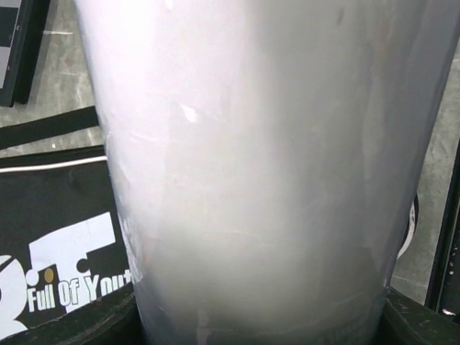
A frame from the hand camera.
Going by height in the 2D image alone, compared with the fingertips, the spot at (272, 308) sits lower.
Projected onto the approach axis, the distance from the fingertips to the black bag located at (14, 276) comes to 3.5 inches.
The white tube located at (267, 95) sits 4.0 inches from the gripper's fingertips.
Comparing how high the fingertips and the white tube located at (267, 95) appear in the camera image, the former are lower.
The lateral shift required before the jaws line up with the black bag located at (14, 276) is 8.6 inches to the left.
